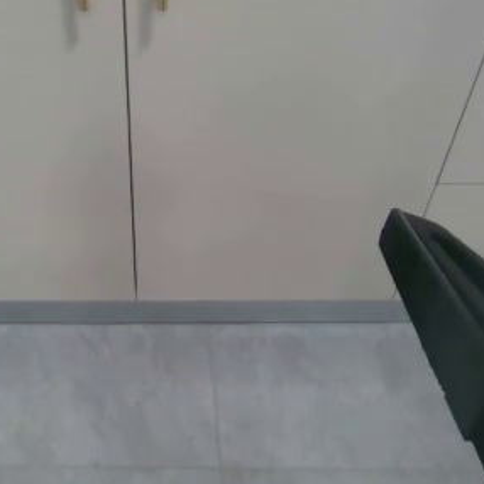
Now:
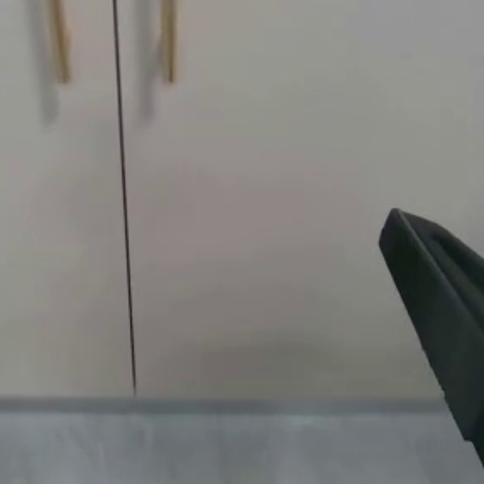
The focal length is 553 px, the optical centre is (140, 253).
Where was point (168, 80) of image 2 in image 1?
[162, 10]
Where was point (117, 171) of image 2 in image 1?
[122, 88]
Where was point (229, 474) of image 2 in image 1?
[215, 372]
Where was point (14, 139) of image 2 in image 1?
[42, 60]
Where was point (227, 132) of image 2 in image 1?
[206, 54]
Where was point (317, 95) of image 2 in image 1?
[273, 23]
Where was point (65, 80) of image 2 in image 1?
[84, 9]
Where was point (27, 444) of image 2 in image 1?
[43, 350]
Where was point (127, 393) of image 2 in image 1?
[129, 296]
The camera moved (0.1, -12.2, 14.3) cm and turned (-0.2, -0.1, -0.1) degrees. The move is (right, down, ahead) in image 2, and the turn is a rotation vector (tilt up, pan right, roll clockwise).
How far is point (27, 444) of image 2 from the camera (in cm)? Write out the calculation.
Match in image 1: (43, 350)
Lens distortion: small
With the camera's turn undone = (43, 350) rotated by (0.2, 0.1, 0.1) degrees = (44, 348)
Shift in y = 348 - 444 = -96 px
Pixels from centre = 348 - 253 = 95 px
Depth = (focal length × move down - pixels from centre × move ahead) / shift = (553 × (-12.2) - 95 × 14.3) / (-96) = (-6746.6 - 1358.5) / (-96) = -8105.1 / (-96) = 84.4 cm
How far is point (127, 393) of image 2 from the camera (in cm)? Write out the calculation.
Match in image 1: (129, 296)
Lens distortion: small
With the camera's turn undone = (129, 296) rotated by (0.2, 0.1, 0.1) degrees = (130, 294)
Shift in y = 294 - 393 = -99 px
Pixels from centre = 294 - 253 = 41 px
Depth = (focal length × move down - pixels from centre × move ahead) / shift = (553 × (-12.2) - 41 × 14.3) / (-99) = (-6746.6 - 586.3) / (-99) = -7332.9 / (-99) = 74.1 cm
